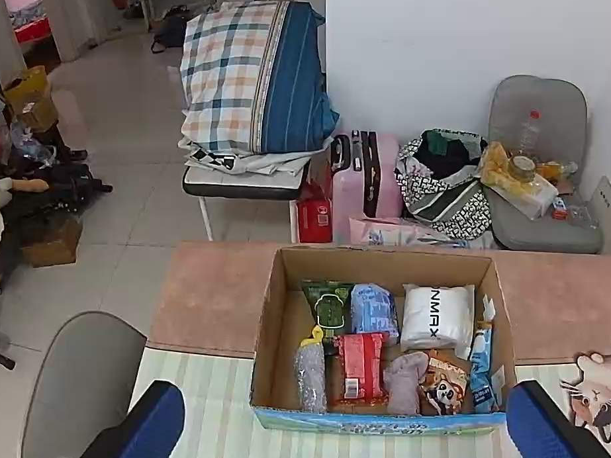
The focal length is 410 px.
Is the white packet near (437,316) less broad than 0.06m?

No.

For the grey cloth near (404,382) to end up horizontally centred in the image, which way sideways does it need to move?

Left.

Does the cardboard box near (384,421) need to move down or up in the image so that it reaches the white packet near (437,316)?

Up.

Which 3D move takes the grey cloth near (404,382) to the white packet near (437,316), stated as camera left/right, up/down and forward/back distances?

Right 0.054m, then up 0.086m, then forward 0.045m.

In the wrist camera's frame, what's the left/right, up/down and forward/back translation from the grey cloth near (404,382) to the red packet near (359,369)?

Left 0.062m, then up 0.017m, then forward 0.010m.

